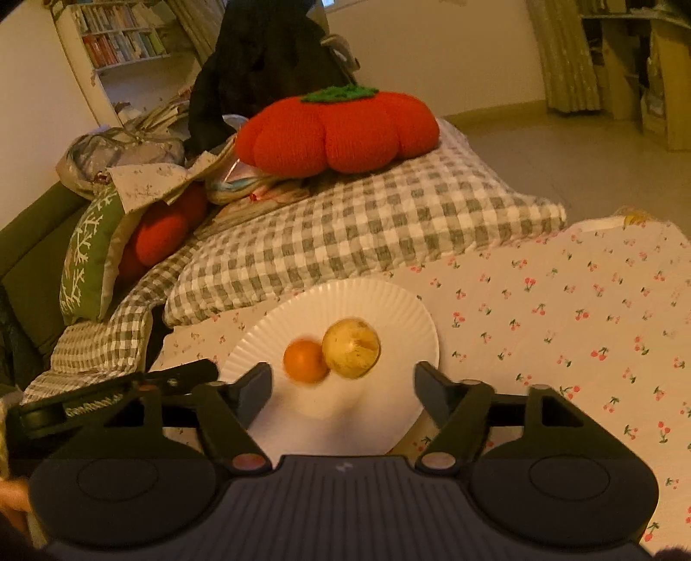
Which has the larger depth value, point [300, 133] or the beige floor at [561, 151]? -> The beige floor at [561, 151].
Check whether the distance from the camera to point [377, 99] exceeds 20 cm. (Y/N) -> Y.
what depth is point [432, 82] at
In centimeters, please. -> 172.8 cm.
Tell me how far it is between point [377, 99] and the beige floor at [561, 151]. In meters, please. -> 1.321 m.
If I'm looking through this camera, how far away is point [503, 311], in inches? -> 10.9 in.
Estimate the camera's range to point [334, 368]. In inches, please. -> 10.4 in.
